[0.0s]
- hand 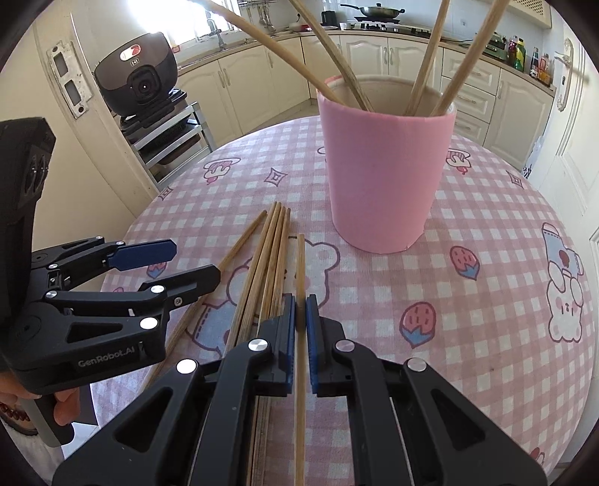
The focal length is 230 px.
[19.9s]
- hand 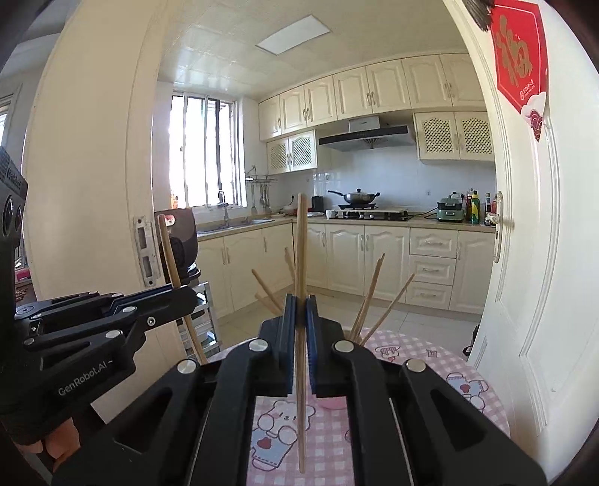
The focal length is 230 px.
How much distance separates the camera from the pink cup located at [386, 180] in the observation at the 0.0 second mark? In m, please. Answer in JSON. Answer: {"estimate_m": 0.111}
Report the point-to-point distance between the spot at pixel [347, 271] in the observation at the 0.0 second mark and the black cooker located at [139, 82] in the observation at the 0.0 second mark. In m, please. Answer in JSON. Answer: {"estimate_m": 0.806}
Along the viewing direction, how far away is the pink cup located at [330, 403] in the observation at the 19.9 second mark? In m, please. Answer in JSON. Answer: {"estimate_m": 0.280}
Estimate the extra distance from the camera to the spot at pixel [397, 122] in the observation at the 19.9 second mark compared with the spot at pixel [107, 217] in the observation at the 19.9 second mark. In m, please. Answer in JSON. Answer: {"estimate_m": 1.543}
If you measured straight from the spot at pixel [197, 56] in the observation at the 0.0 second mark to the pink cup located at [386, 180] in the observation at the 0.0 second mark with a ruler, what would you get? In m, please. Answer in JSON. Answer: {"estimate_m": 2.204}
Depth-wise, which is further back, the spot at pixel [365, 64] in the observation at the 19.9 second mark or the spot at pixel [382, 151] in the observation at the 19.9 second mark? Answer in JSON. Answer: {"estimate": "spot at pixel [382, 151] in the observation at the 19.9 second mark"}
